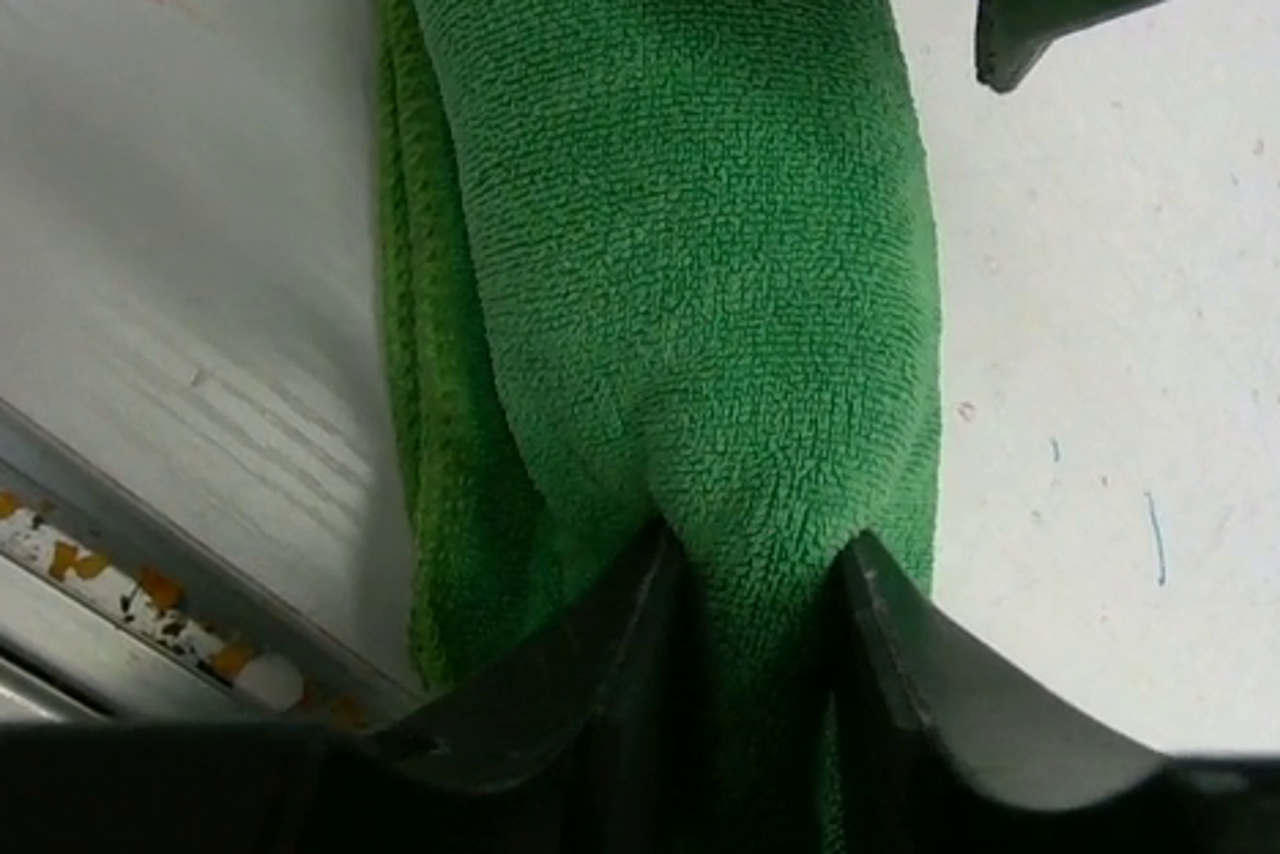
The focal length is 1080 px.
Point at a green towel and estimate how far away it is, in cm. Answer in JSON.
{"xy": [665, 305], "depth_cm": 13.3}
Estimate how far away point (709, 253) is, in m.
0.13
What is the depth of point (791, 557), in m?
0.13
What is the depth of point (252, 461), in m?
0.15
